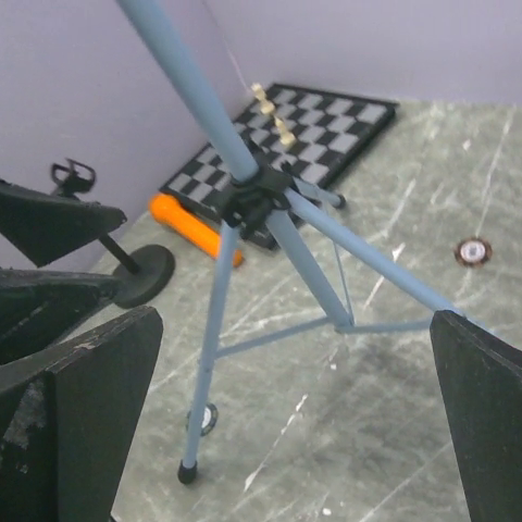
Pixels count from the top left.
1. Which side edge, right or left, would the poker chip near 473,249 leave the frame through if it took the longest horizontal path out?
left
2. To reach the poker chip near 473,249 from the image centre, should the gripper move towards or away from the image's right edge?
towards
